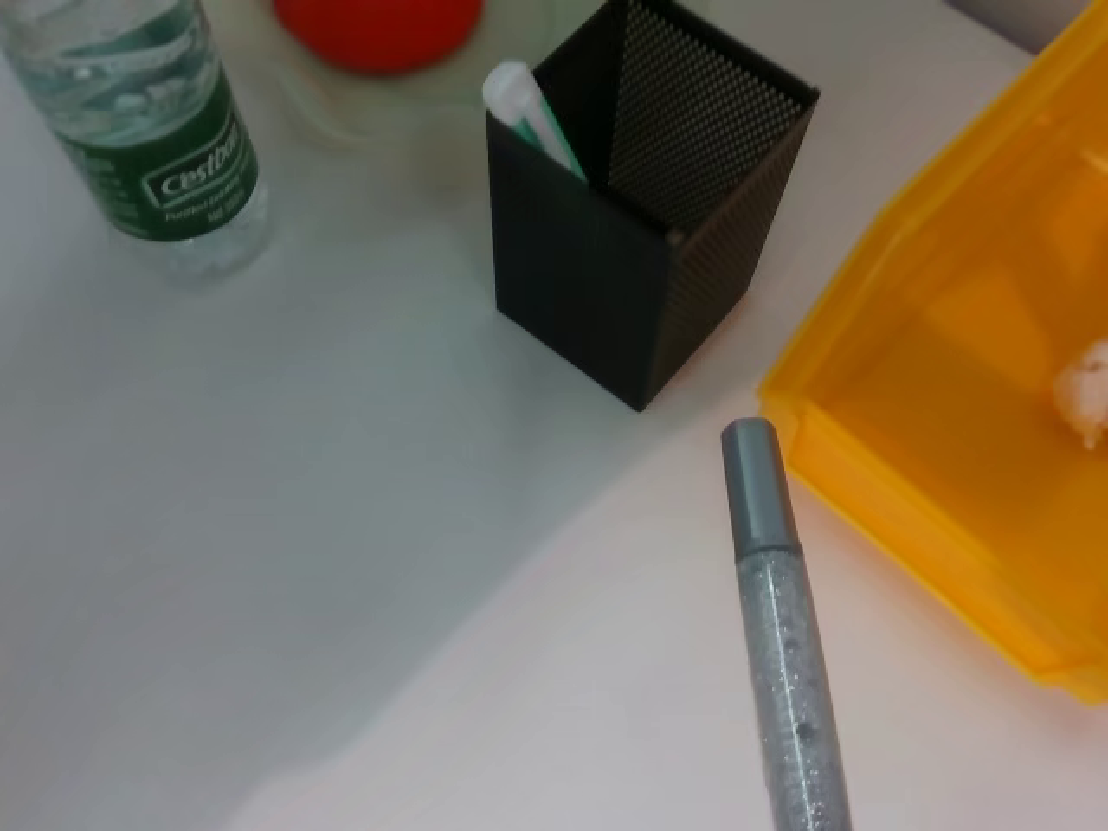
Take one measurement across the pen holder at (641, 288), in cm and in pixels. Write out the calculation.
Actual size: about 12.8 cm
Edges: (522, 326), (733, 38)
Size in the image = sqrt((733 - 522)^2 + (326 - 38)^2) = 357 px
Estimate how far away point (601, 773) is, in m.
0.335
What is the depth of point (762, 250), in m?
0.385
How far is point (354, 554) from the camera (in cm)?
36.2
